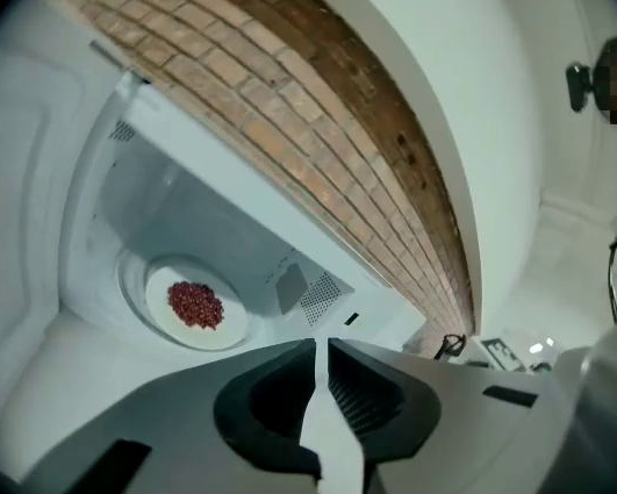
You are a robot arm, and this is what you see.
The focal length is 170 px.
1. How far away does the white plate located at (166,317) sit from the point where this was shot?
about 18.2 cm
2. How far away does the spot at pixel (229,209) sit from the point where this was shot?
about 33.2 cm
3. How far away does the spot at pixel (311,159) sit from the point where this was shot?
about 40.9 cm
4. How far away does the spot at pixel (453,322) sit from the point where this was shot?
about 127.0 cm
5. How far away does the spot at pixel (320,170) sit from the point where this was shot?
about 42.6 cm
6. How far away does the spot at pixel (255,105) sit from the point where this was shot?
about 32.3 cm
